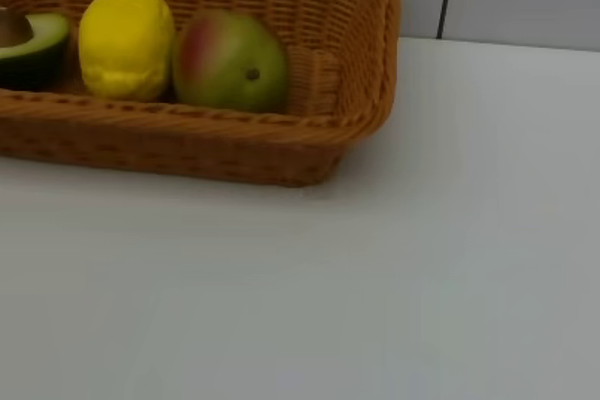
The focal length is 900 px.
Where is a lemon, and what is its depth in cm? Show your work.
Location: (129, 23)
Opposite edges: (79, 44), (172, 44)
Span in the image = 172 - 79 = 93 px
Physical span ≈ 5.3 cm
Depth = focal length × physical span / span in the image = 900 × 5.3 / 93 = 51.3 cm
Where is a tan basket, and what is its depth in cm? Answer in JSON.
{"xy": [330, 8], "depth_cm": 60.3}
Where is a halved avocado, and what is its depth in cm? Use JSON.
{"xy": [29, 64], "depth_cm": 54.3}
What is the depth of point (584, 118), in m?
0.586
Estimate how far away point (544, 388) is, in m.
0.431
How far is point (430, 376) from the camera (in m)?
0.435
